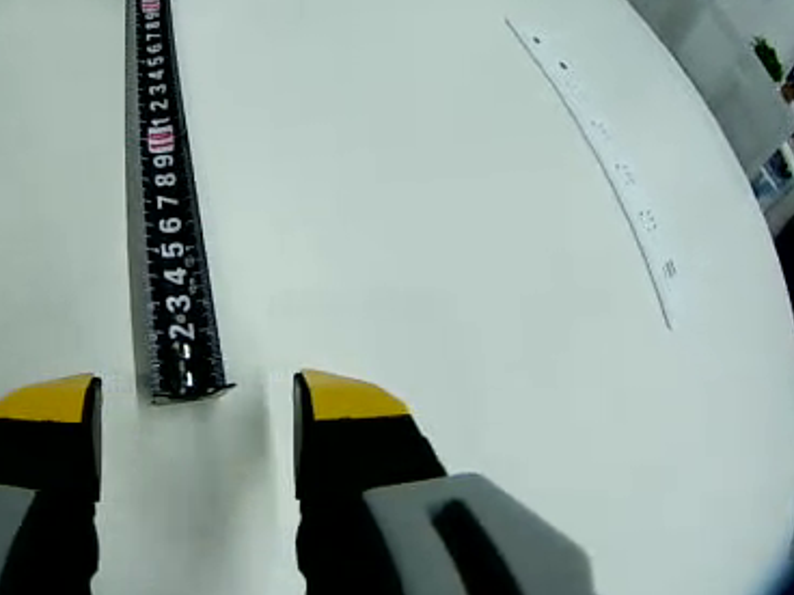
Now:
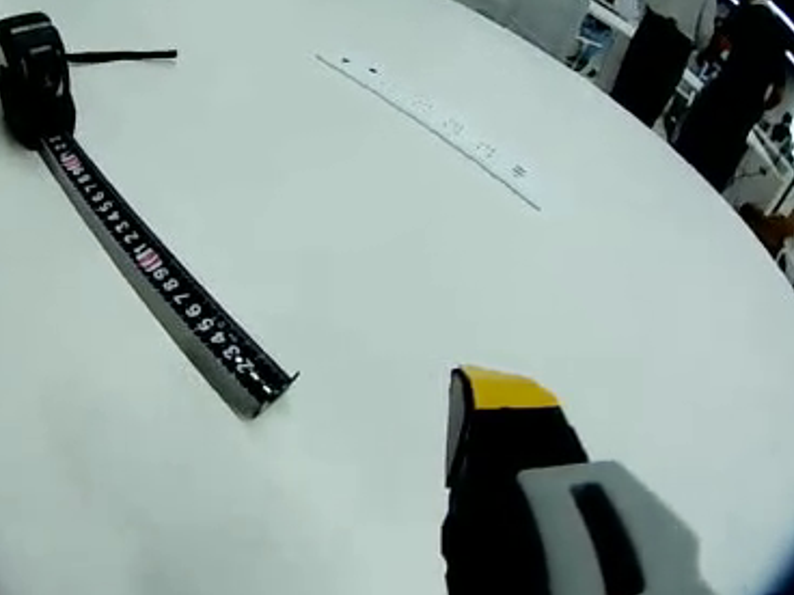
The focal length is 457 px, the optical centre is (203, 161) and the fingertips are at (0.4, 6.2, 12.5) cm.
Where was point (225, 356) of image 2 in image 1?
[166, 305]
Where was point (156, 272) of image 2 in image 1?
[159, 157]
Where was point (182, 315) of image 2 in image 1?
[150, 225]
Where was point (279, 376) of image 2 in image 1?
[213, 371]
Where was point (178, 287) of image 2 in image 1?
[171, 187]
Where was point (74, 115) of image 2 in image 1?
out of view
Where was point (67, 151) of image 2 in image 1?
out of view
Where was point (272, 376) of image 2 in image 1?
[205, 366]
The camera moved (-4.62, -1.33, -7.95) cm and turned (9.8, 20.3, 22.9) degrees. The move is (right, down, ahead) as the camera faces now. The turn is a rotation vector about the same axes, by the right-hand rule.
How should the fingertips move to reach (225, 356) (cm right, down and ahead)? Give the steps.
In image 1: (166, 305)
Lens distortion: small
With the camera's turn undone = (166, 305) rotated by (-9.8, -20.3, -22.9) degrees = (74, 449)
Parallax in x = 74 - 225 = -151 px
Pixels from centre = 74 - 203 = -129 px
Depth = (focal length * move right - pixels from centre * move ahead) / parallax = (457 * (-4.62) - (-129) * (-7.95)) / (-151) = (-2111.34 - 1025.55) / (-151) = -3136.89 / (-151) = 20.8 cm
Right of the camera: about 1.1 cm
Down from the camera: about 9.5 cm
Offset = (right, down, depth) - fingertips = (1.1, 9.5, 20.8) - (0.4, 6.2, 12.5) = (0.7, 3.3, 8.3) cm
Between the fingers? no
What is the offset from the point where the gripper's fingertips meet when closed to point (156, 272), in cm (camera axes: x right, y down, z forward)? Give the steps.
In image 1: (159, 157)
Lens distortion: small
With the camera's turn undone = (159, 157) rotated by (-9.8, -20.3, -22.9) degrees = (3, 293)
Parallax in x = 3 - 156 = -153 px
Pixels from centre = 3 - 203 = -200 px
Depth = (focal length * move right - pixels from centre * move ahead) / parallax = (457 * (-4.62) - (-200) * (-7.95)) / (-153) = (-2111.34 - 1590) / (-153) = -3701.34 / (-153) = 24.2 cm
Right of the camera: about -2.5 cm
Down from the camera: about 6.1 cm
Offset = (right, down, depth) - fingertips = (-2.5, 6.1, 24.2) - (0.4, 6.2, 12.5) = (-2.9, -0.1, 11.7) cm
Between the fingers? no
